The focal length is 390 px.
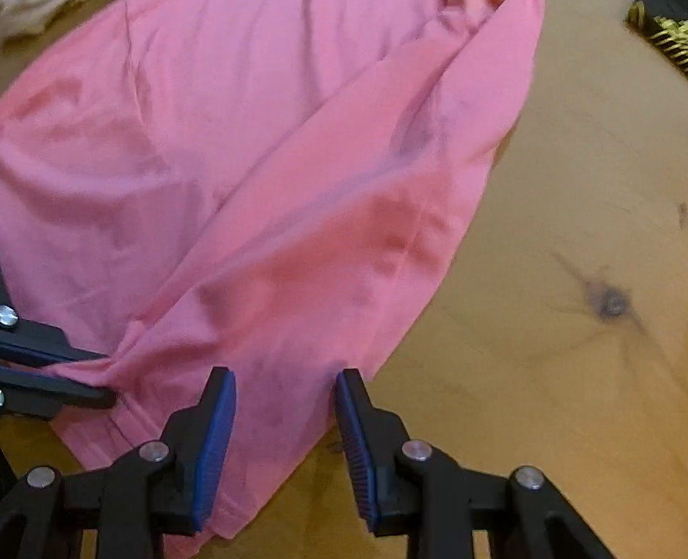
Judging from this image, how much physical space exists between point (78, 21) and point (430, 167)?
362 mm

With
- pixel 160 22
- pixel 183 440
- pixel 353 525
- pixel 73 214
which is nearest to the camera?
pixel 183 440

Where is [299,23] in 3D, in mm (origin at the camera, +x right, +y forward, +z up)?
(-22, 202, 159)

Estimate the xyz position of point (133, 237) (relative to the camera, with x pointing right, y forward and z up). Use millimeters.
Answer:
(-95, 158, 20)

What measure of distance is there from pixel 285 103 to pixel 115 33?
0.178 meters

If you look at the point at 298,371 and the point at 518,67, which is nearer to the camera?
the point at 298,371

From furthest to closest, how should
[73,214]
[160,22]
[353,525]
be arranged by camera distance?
1. [160,22]
2. [73,214]
3. [353,525]

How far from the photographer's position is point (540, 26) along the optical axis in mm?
201

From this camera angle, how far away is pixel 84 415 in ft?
0.429

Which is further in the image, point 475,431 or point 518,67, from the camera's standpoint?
point 518,67

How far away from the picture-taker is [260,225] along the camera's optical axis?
15.2cm

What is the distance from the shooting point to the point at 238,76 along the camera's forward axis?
0.188 m

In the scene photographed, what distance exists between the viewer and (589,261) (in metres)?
0.150

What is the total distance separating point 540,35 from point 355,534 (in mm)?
297

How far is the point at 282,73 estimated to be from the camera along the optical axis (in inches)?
7.38

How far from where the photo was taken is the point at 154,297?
14.4 centimetres

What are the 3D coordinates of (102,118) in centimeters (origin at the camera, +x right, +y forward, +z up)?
(-14.1, 18.5, 9.9)

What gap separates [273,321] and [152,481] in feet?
0.264

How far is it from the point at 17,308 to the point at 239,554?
0.164 m

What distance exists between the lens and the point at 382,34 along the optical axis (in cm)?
19.6

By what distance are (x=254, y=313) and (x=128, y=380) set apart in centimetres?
5.9

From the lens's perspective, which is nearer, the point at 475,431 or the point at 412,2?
the point at 475,431

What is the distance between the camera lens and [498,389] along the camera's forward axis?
13.8cm
